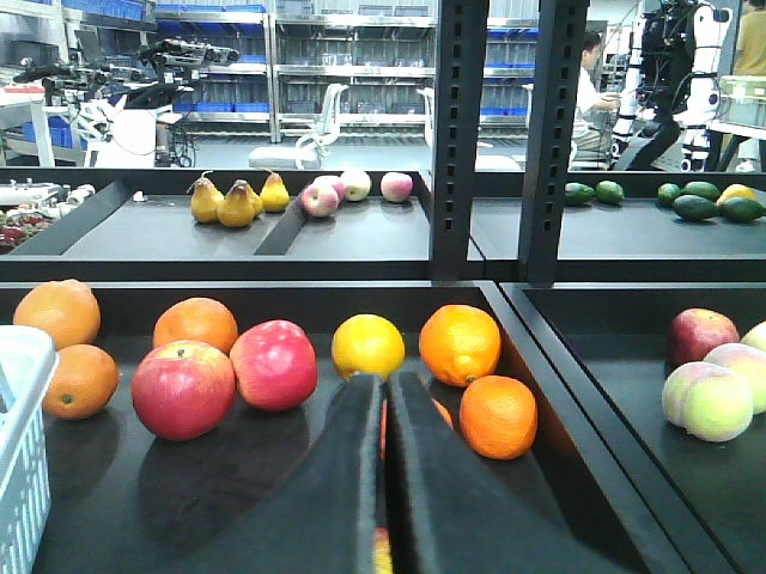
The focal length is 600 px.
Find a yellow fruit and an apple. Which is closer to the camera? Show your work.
Yellow fruit: at (368, 343), depth ≈ 65.6 cm
Apple: at (184, 385), depth ≈ 56.6 cm
Comparison: 56.6 < 65.6
Closer: apple
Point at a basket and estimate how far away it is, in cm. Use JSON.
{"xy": [28, 353], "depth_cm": 45.7}
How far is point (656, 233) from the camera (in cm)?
128.7
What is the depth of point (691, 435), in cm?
60.5
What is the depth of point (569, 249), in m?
1.172
